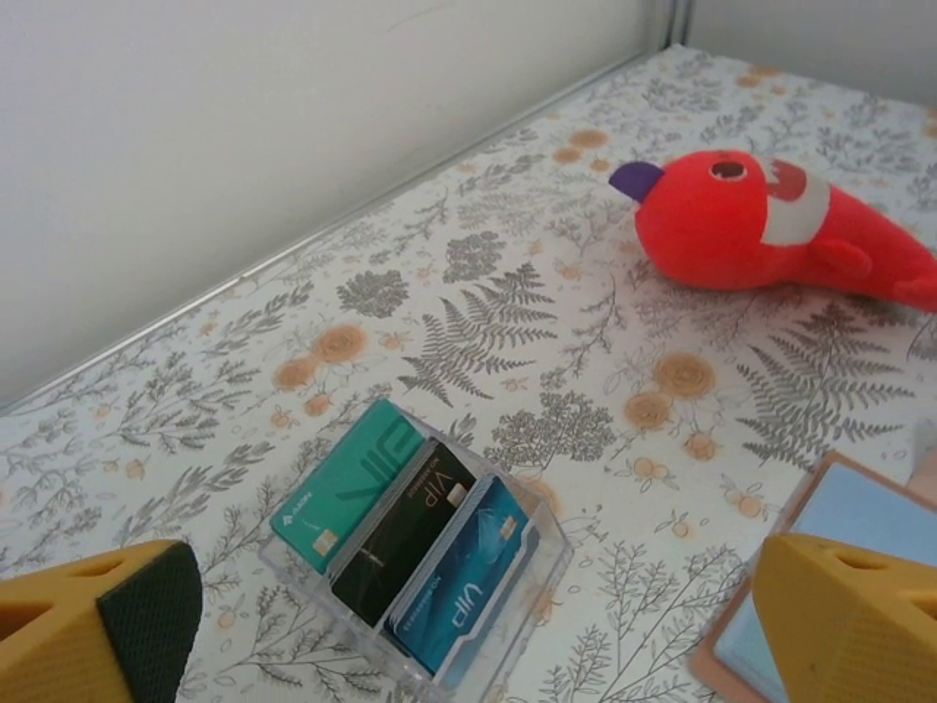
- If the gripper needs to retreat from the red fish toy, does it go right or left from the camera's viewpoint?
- Left
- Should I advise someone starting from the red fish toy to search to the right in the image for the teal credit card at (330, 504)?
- No
